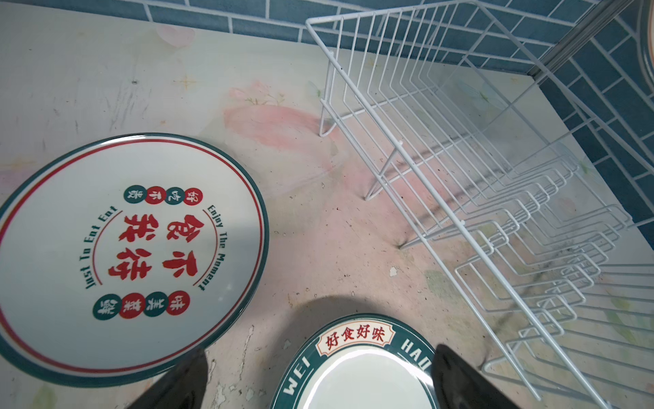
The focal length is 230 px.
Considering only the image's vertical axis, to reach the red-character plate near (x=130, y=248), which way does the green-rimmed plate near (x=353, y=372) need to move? up
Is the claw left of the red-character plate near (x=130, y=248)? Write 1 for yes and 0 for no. 0
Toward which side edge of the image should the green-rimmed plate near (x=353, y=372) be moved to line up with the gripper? left
